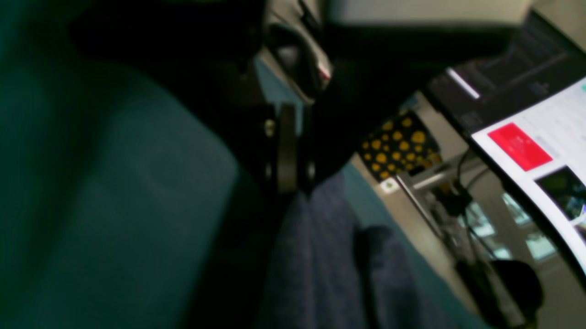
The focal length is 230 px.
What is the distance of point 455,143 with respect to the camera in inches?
49.37

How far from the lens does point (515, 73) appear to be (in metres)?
0.622

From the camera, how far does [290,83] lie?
0.932 feet

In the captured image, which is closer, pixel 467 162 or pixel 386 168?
pixel 386 168

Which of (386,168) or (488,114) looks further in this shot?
(488,114)

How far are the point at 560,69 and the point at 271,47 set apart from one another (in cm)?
74.0

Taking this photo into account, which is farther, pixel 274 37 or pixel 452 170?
pixel 452 170

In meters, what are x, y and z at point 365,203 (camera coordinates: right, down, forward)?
(0.073, 0.040, 0.235)

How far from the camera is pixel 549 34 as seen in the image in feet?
1.997

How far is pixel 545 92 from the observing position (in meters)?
0.564

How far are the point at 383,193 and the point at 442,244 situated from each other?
35.2cm

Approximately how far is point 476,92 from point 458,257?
44.7cm

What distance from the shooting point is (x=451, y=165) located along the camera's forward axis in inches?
27.87

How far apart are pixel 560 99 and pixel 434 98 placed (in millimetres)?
268

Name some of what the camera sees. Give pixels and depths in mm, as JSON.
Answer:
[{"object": "lit monitor", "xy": [540, 156], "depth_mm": 516}]

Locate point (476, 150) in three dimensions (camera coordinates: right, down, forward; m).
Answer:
(0.456, -0.034, 0.607)

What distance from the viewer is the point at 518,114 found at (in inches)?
22.76

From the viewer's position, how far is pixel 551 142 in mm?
514
